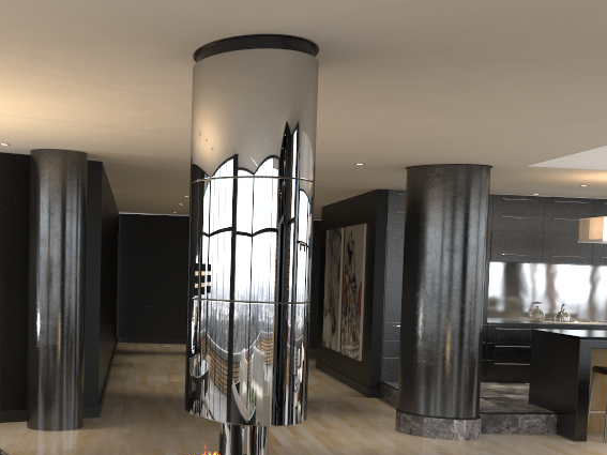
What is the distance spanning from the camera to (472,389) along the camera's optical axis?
9.39m

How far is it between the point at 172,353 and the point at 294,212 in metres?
13.6

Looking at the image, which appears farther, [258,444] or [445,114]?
[445,114]

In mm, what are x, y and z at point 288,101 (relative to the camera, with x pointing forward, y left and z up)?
(4532, 72, 586)

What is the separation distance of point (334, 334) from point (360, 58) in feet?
32.3

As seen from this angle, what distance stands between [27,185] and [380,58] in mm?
5686

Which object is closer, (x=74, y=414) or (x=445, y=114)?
(x=445, y=114)

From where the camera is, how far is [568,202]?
12884mm

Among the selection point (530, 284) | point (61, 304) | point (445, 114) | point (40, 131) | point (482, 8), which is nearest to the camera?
point (482, 8)

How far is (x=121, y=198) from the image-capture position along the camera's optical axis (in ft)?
51.2

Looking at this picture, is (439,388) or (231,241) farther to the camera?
(439,388)

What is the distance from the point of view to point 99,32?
4.58 metres

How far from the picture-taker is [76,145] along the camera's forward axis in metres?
8.81

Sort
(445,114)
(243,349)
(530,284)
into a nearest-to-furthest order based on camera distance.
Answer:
(243,349)
(445,114)
(530,284)

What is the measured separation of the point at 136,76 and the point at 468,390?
5.22 meters

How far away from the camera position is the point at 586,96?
587 centimetres

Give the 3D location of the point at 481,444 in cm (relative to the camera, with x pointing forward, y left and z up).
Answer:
(911, -174, -212)

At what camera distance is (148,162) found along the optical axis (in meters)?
10.1

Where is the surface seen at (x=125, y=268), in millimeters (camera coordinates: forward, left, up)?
(19911, 3759, -858)

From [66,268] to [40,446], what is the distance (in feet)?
5.95

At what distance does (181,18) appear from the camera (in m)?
4.30

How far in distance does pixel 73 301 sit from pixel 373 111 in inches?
159

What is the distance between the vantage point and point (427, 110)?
6492 millimetres
